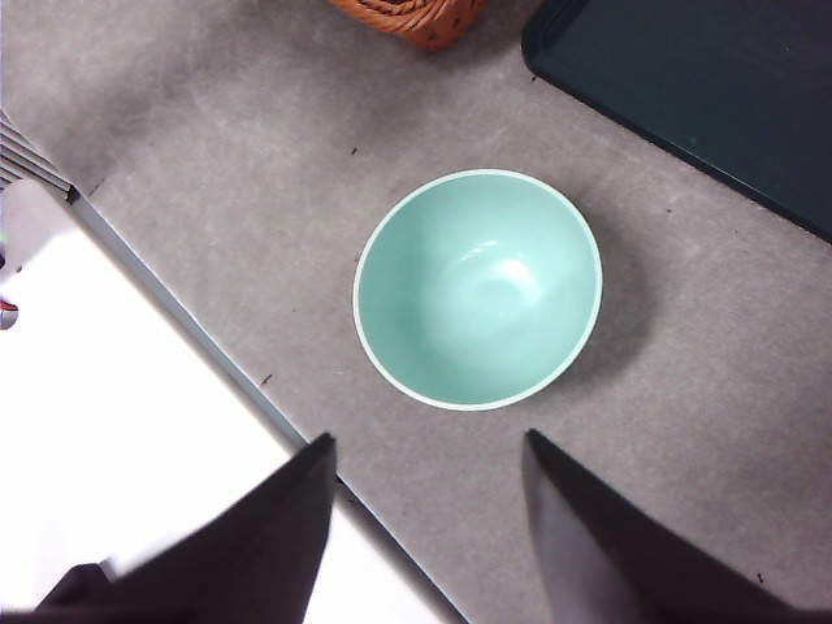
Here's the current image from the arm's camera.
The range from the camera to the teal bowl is 33 centimetres.
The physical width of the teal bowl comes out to 12 centimetres.
